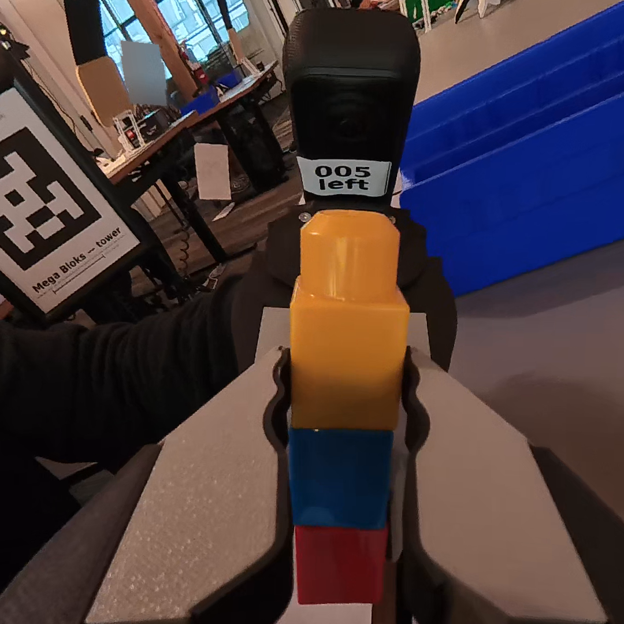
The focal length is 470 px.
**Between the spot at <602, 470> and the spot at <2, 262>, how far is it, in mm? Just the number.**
851

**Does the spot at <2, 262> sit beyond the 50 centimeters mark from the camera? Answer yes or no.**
yes

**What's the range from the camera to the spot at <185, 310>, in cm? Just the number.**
40

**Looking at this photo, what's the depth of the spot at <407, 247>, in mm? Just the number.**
221

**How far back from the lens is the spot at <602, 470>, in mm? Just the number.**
205

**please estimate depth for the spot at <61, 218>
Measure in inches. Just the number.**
32

